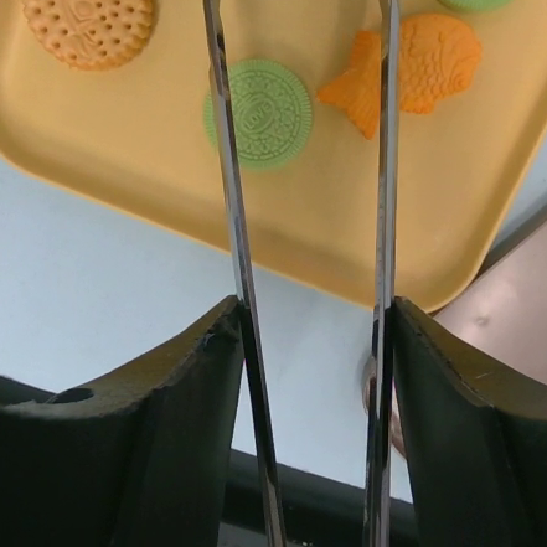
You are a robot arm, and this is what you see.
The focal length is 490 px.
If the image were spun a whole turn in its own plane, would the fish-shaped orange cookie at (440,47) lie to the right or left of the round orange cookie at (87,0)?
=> right
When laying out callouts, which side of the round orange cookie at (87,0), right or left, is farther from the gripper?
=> left
